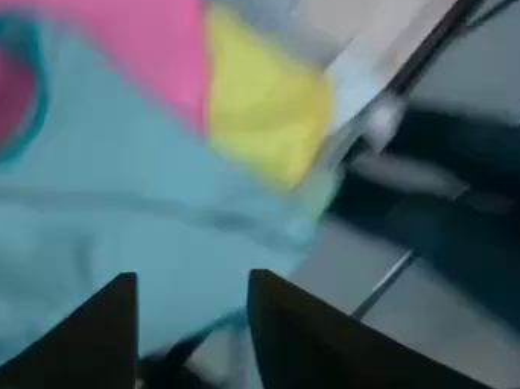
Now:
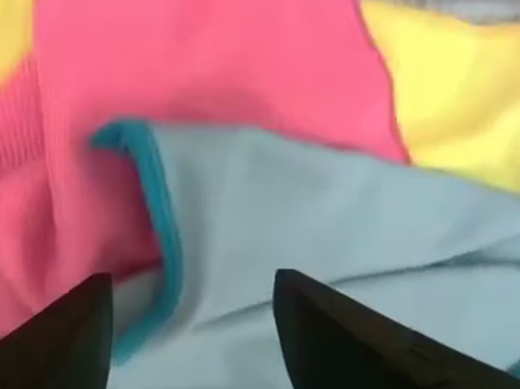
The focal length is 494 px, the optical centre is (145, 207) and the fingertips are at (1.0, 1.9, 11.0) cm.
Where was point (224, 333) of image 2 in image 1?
[27, 210]
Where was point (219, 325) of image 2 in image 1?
[22, 201]
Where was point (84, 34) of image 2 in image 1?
out of view
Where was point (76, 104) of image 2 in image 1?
out of view
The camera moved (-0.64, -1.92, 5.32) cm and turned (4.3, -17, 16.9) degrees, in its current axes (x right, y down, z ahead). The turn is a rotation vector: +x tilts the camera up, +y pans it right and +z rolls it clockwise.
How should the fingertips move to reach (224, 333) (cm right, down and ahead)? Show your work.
In image 1: (27, 210)
Lens distortion: small
With the camera's turn undone = (27, 210) rotated by (-4.3, 17, -16.9) degrees = (185, 259)
Shift in y = 259 - 333 = -74 px
Pixels from centre = 259 - 207 = 52 px
Depth = (focal length * move down - pixels from centre * move ahead) / shift = (494 * (-1.92) - 52 * 5.32) / (-74) = (-948.48 - 276.64) / (-74) = -1225.12 / (-74) = 16.6 cm
Right of the camera = (x - centre x) * depth / focal length = (224 - 145) * 16.6 / 494 = 2.7 cm
Down from the camera = (y - centre y) * depth / focal length = (333 - 207) * 16.6 / 494 = 4.2 cm
From the fingertips = (right, down, depth) - fingertips = (2.7, 4.2, 16.6) - (1.0, 1.9, 11.0) = (1.7, 2.3, 5.6) cm
Between the fingers? no
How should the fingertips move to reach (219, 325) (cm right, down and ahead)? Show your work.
In image 1: (22, 201)
Lens distortion: small
With the camera's turn undone = (22, 201) rotated by (-4.3, 17, -16.9) degrees = (178, 251)
Shift in y = 251 - 325 = -74 px
Pixels from centre = 251 - 207 = 44 px
Depth = (focal length * move down - pixels from centre * move ahead) / shift = (494 * (-1.92) - 44 * 5.32) / (-74) = (-948.48 - 234.08) / (-74) = -1182.56 / (-74) = 16.0 cm
Right of the camera = (x - centre x) * depth / focal length = (219 - 145) * 16.0 / 494 = 2.4 cm
Down from the camera = (y - centre y) * depth / focal length = (325 - 207) * 16.0 / 494 = 3.8 cm
From the fingertips = (right, down, depth) - fingertips = (2.4, 3.8, 16.0) - (1.0, 1.9, 11.0) = (1.4, 1.9, 5.0) cm
Between the fingers? no
